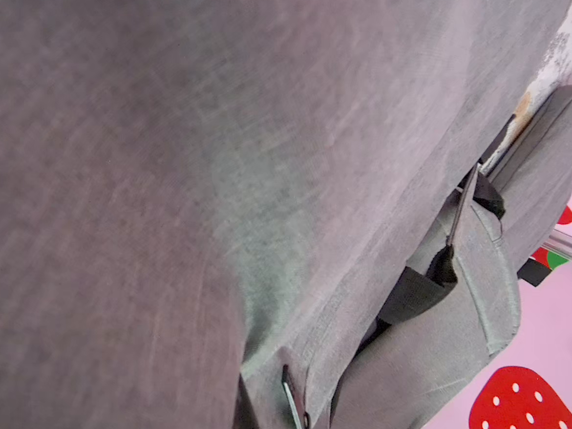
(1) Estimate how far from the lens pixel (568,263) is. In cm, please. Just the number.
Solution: 82.3
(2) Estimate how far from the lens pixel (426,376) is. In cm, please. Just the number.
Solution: 38.1
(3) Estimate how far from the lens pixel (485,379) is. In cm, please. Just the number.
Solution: 79.7
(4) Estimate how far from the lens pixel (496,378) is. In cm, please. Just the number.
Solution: 79.1
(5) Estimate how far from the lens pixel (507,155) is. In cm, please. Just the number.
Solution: 43.9
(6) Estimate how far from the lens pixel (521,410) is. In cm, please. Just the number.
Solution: 76.0
